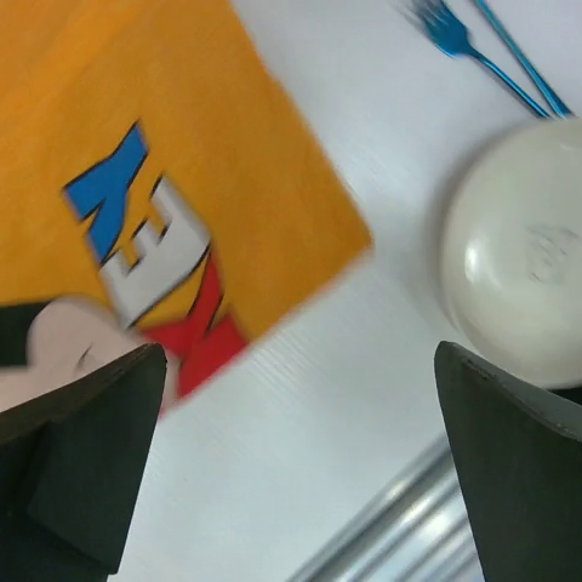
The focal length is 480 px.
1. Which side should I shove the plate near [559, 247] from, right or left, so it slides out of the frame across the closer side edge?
Left
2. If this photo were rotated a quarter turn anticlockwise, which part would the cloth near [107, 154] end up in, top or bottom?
Bottom
